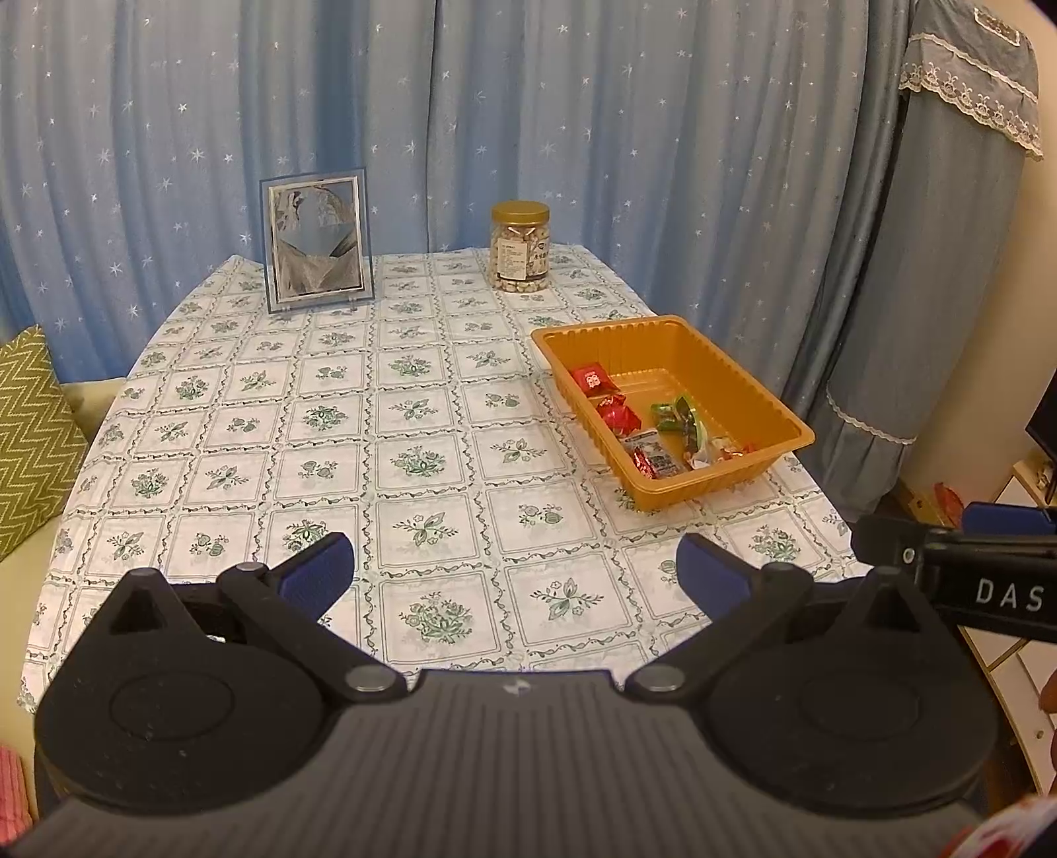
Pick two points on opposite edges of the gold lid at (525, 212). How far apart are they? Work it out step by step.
Actual size ≈ 9.3 cm
Edge pixels: (491, 211), (549, 214)
Size in the image = sqrt((549 - 491)^2 + (214 - 211)^2) = 58 px
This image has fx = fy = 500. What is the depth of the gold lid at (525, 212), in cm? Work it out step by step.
Distance from the camera = focal length * actual size / size in the image = 500 * 9.3 / 58 = 80.2 cm
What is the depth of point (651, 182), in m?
1.06
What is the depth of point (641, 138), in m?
0.99
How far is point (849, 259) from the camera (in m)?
1.15
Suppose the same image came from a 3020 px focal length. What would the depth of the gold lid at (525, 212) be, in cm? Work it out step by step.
Distance from the camera = focal length * actual size / size in the image = 3020 * 9.3 / 58 = 484.2 cm
